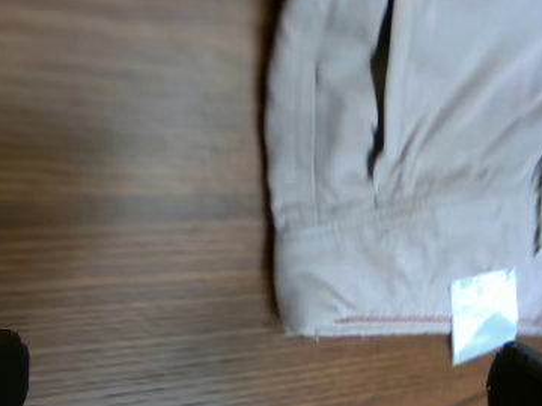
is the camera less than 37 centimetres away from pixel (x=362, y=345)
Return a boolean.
true

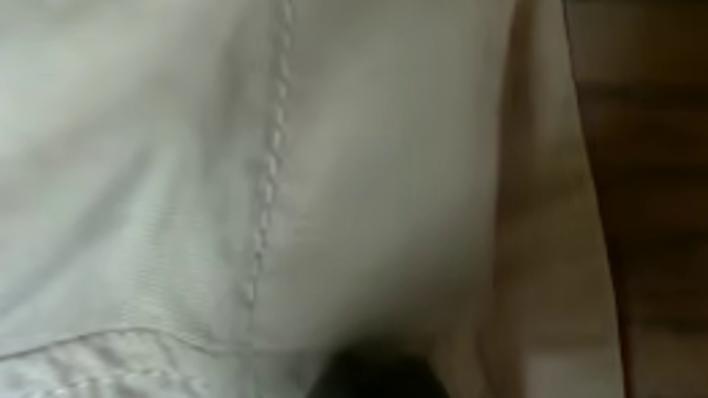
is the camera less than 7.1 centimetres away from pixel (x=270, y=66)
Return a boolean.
false

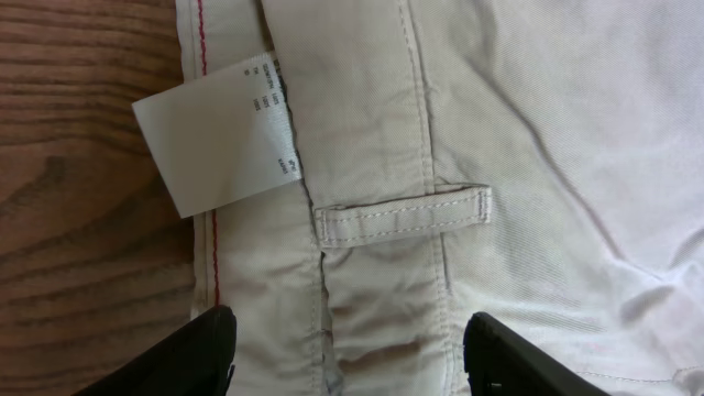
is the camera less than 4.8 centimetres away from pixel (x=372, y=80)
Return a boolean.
false

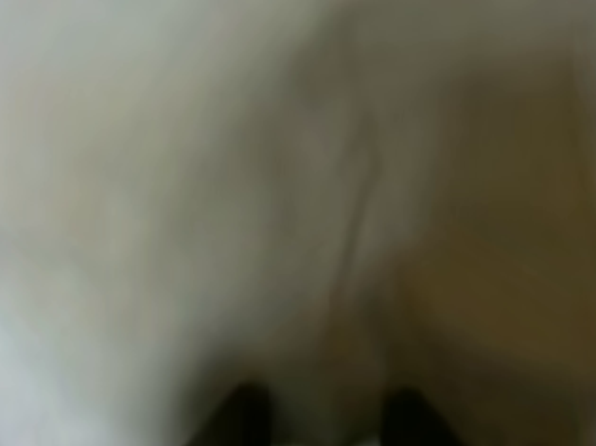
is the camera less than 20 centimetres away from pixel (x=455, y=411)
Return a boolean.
true

